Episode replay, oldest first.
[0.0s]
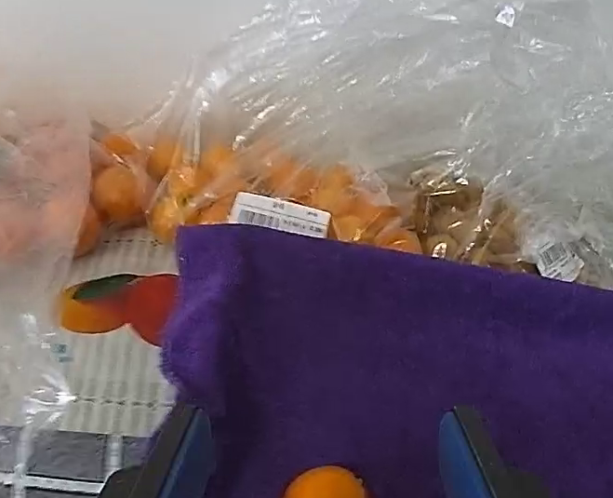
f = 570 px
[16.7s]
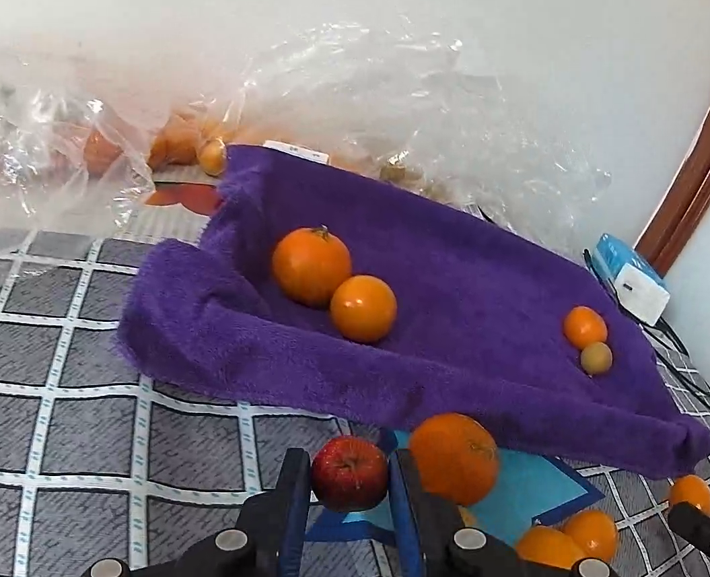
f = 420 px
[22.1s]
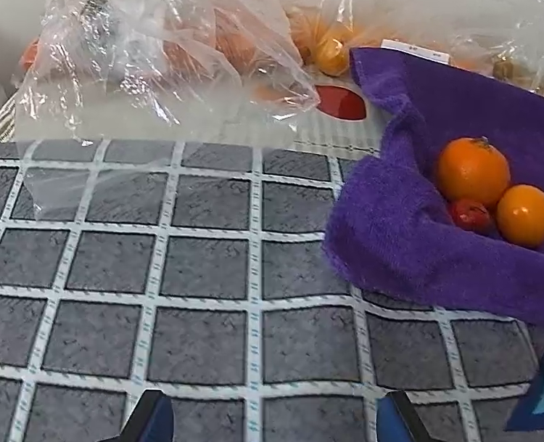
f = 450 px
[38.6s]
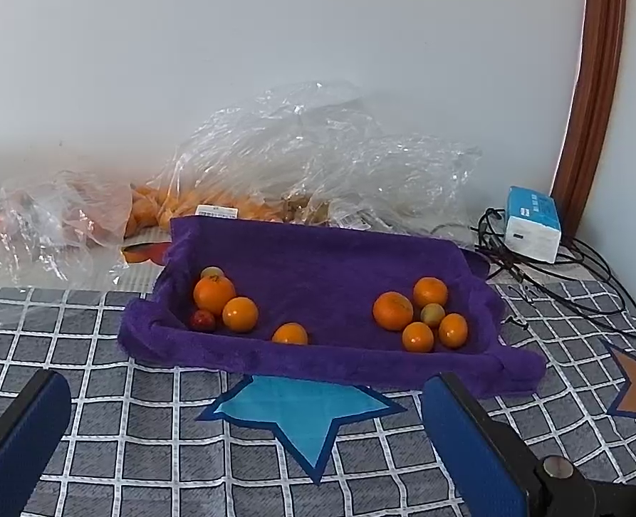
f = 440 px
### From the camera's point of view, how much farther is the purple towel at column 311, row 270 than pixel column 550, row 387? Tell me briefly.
It's 4.8 in deeper.

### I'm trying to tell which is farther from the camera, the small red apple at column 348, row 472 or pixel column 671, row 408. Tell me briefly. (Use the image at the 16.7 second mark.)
Farther: pixel column 671, row 408

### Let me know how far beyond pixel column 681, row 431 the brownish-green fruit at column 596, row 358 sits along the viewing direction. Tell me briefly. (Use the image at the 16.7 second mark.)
The brownish-green fruit at column 596, row 358 sits 2.4 in further back.

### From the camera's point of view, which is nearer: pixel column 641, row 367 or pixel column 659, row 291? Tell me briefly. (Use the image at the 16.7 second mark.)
Pixel column 641, row 367 is the nearer one.

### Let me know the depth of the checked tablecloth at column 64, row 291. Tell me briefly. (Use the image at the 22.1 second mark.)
Roughly 6.9 in from the viewpoint.

